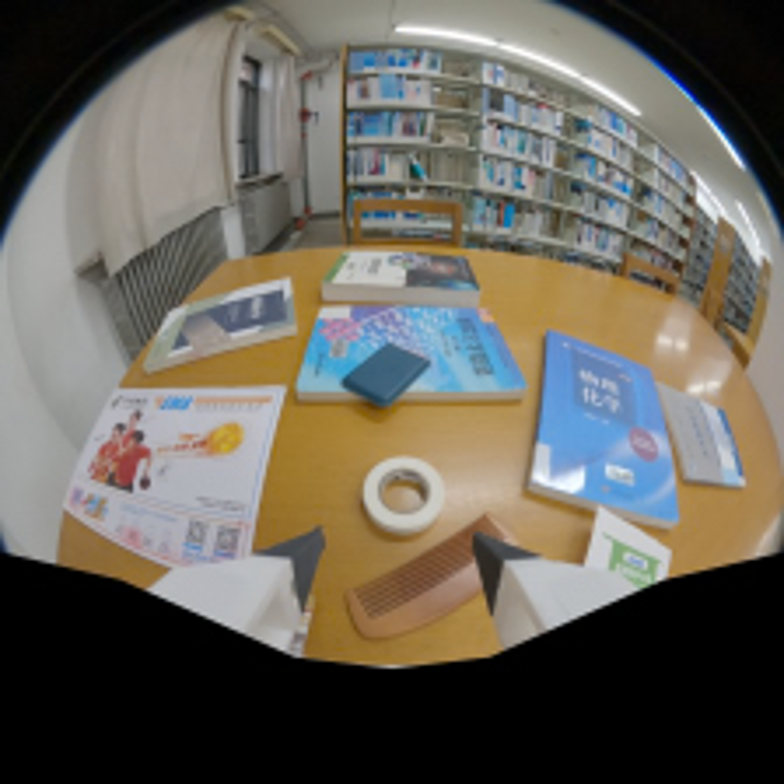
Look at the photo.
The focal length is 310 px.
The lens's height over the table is 0.239 metres.
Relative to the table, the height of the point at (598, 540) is 0.025 metres.
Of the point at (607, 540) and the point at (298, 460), the point at (298, 460) is lower.
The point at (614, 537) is 0.022 metres above the table.
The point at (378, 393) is 0.018 metres above the table.
